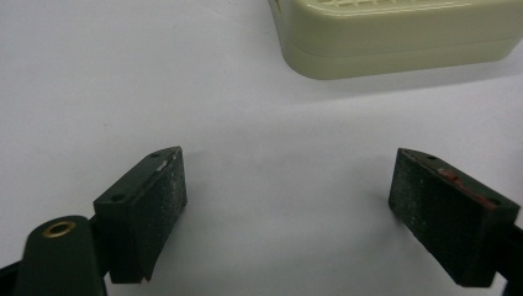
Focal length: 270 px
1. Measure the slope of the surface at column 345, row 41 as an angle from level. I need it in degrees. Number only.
83
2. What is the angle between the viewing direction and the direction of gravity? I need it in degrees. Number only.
28
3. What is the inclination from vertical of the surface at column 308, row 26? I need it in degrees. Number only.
8
